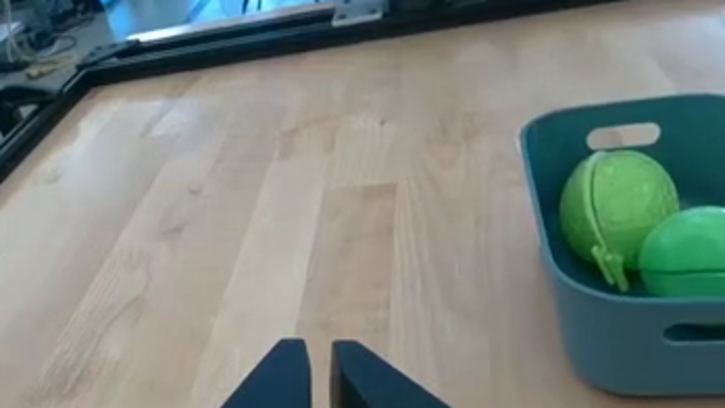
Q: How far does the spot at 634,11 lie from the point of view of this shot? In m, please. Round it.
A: roughly 0.67 m
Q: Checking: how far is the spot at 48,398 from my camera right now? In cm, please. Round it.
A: roughly 33 cm
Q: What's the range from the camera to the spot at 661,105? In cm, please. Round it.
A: roughly 36 cm
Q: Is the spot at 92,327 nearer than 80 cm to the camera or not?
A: yep
